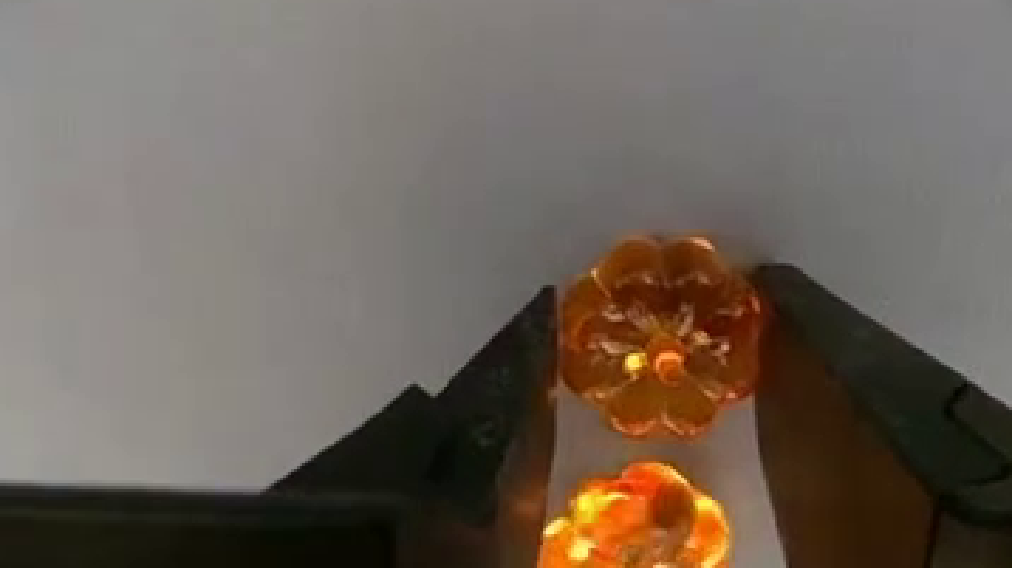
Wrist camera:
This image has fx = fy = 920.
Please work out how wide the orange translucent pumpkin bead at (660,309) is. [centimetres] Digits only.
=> 2.1
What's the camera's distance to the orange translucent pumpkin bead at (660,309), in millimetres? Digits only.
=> 97
